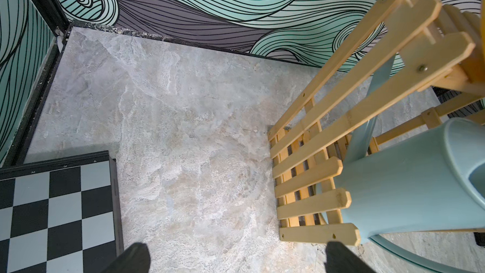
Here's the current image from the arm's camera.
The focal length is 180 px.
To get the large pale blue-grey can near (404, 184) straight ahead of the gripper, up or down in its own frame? To aim directly at the large pale blue-grey can near (404, 184), the end effector must shift, in its own frame, down.
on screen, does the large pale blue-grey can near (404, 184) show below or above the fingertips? In the photo, the large pale blue-grey can near (404, 184) is above the fingertips.
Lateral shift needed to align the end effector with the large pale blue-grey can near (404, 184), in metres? To be in line with the large pale blue-grey can near (404, 184), the fingertips should slide 0.204 metres to the right.
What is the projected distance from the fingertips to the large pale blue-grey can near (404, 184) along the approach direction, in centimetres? The fingertips would draw even with the large pale blue-grey can near (404, 184) after a forward move of 11.7 centimetres.
